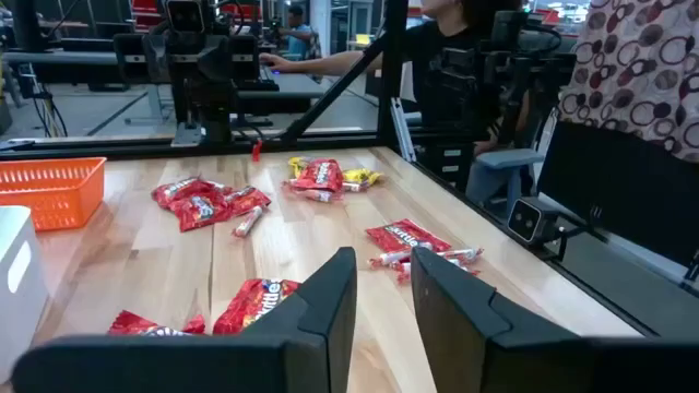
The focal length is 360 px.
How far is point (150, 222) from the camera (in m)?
0.45
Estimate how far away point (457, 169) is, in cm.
88.2
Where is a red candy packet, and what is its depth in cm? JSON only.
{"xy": [263, 294], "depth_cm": 32.4}
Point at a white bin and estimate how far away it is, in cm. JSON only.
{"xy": [23, 285], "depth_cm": 26.8}
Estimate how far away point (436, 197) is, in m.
0.56
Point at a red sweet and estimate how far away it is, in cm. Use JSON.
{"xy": [321, 175], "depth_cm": 57.2}
